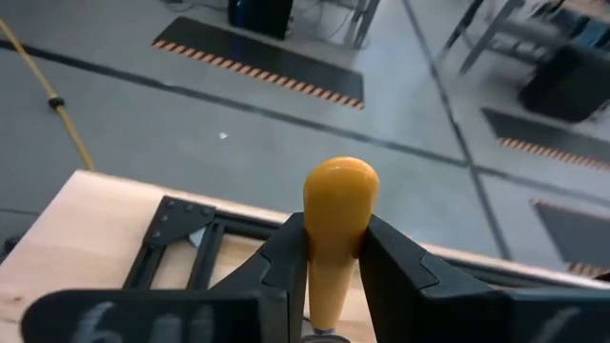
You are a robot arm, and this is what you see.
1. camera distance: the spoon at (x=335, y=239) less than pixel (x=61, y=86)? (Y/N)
Y
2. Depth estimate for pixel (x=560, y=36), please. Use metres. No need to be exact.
Around 3.03 metres.
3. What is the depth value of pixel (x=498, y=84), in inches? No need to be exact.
It's about 130 inches away.
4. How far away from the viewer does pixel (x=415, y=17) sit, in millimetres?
Pixel (x=415, y=17) sits about 3999 millimetres away.
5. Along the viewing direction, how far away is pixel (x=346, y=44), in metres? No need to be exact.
Maybe 2.99 metres.
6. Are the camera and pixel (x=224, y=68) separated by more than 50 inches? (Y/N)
Y
